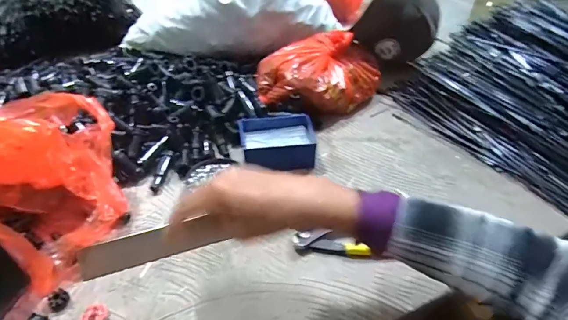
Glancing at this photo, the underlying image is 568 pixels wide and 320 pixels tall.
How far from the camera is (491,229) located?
272mm

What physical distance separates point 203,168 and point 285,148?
12.6 cm

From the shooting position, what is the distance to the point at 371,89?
0.677m

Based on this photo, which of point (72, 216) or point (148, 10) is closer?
point (72, 216)

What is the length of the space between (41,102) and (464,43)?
2.431ft

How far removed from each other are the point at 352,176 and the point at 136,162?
0.317 m

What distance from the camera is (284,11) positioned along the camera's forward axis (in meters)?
0.736

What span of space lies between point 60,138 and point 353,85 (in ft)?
1.542

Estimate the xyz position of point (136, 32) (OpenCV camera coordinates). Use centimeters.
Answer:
(-33.0, -28.5, 78.9)

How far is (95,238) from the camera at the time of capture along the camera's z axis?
1.383 ft

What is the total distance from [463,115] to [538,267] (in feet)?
1.389

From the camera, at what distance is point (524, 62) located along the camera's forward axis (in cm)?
64.0

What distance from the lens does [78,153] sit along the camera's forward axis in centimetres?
44.0

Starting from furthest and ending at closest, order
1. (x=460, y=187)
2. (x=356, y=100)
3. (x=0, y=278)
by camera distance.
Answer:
(x=356, y=100)
(x=460, y=187)
(x=0, y=278)

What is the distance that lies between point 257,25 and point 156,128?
0.990ft

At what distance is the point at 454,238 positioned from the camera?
27.1cm

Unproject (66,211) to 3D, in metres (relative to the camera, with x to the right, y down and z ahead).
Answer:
(-0.281, 0.067, 0.458)

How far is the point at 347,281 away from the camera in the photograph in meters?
0.390

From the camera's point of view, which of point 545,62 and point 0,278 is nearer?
point 0,278

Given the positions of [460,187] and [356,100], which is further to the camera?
[356,100]

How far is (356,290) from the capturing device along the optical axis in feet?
1.254

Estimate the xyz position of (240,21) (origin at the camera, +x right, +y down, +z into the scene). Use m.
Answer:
(-0.087, -0.278, 0.712)

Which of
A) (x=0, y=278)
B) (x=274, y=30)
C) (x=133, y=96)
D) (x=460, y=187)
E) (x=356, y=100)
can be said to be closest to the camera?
(x=0, y=278)
